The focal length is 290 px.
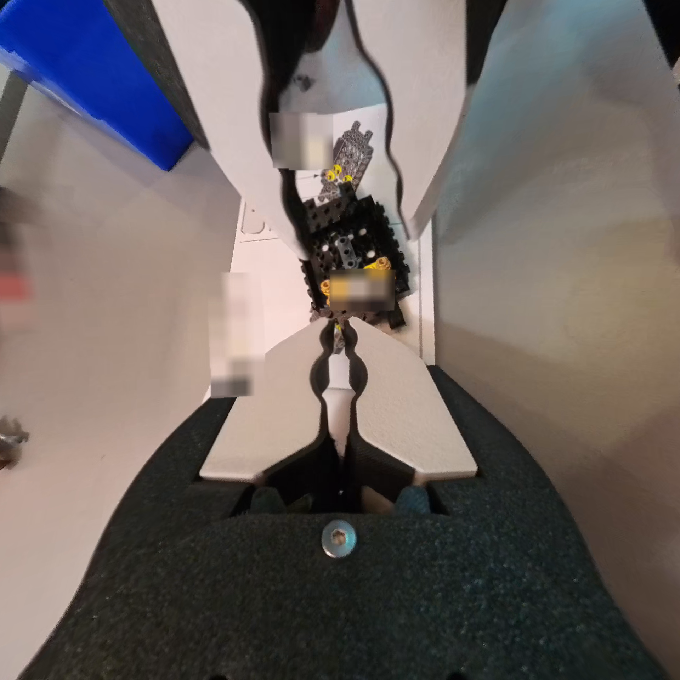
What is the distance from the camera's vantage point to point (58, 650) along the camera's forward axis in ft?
0.137

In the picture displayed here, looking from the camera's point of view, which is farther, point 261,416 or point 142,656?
point 261,416

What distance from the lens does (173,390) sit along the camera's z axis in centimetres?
18.1

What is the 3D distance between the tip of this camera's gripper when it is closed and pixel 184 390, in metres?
0.111

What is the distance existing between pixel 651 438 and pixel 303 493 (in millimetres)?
140

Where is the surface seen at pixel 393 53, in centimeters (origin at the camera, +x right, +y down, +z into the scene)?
(1.4, -7.6, 7.6)

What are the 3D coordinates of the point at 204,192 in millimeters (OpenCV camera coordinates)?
(-104, -113, 218)

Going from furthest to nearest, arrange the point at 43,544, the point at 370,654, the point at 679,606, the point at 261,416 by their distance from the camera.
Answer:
1. the point at 43,544
2. the point at 679,606
3. the point at 261,416
4. the point at 370,654

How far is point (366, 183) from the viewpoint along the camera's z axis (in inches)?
7.05

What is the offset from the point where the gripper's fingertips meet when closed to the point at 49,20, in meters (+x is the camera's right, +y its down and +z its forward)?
(-0.149, -0.155, 0.002)

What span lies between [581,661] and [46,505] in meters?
0.272

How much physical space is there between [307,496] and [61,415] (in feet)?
0.624

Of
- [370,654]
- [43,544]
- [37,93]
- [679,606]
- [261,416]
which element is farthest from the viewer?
[37,93]

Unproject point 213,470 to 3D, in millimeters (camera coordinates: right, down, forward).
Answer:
(-29, 30, 65)

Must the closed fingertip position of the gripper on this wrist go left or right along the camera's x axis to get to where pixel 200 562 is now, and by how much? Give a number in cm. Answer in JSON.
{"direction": "left", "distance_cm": 2.3}

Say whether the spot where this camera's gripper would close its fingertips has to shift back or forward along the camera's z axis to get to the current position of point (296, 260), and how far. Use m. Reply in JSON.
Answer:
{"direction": "forward", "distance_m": 0.036}

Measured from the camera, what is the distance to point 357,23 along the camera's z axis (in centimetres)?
7.3

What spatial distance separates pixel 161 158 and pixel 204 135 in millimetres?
176

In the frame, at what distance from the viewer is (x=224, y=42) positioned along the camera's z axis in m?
0.077

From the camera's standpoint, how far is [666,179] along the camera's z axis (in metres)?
0.136

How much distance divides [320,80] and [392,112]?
0.183 metres

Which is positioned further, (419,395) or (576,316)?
(576,316)

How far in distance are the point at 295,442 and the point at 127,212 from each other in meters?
0.268

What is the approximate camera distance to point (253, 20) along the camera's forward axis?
73mm

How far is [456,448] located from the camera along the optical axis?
0.069 meters

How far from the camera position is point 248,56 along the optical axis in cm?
7.9

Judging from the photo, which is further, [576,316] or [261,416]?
[576,316]
